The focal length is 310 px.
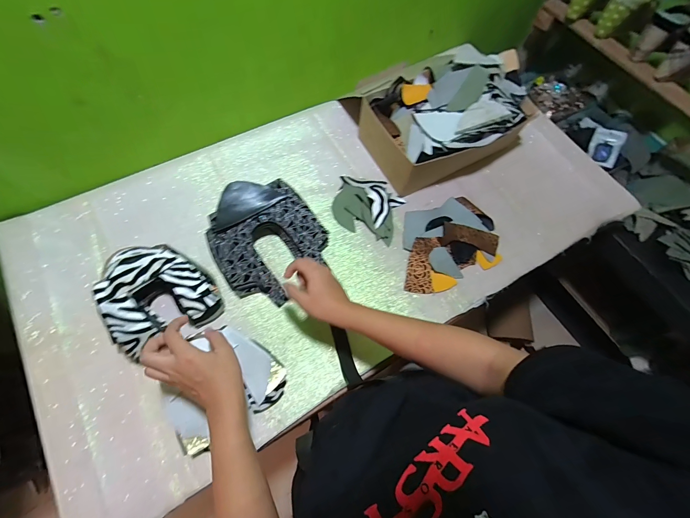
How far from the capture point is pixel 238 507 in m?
0.310

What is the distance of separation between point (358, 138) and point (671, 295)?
0.851m

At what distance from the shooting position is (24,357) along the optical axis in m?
0.509

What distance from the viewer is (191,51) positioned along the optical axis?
55.6 cm

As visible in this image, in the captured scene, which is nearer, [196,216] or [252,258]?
[252,258]

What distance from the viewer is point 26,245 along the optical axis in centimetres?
58.1

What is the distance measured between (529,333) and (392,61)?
1.126 m

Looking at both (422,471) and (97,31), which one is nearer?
(422,471)

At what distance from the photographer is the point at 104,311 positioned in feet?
1.562

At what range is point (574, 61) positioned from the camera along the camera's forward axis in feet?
3.356

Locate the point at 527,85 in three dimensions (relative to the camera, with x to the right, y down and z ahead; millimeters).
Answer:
(540, -514, 915)

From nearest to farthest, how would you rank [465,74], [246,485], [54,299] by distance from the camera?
[246,485], [54,299], [465,74]

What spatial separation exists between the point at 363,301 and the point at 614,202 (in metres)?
0.585

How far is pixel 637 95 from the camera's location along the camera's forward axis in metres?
0.956

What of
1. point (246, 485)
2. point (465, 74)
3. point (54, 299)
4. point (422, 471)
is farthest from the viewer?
point (465, 74)

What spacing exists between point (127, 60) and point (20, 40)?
119 mm

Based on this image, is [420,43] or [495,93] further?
[420,43]

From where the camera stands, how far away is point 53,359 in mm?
511

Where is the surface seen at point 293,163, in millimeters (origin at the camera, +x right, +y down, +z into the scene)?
(-118, -218, 705)

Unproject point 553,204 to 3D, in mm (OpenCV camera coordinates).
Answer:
(459, -121, 682)

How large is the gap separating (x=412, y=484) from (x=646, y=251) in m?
0.930

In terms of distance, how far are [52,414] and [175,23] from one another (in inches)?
26.08

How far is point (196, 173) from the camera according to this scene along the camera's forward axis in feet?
2.223
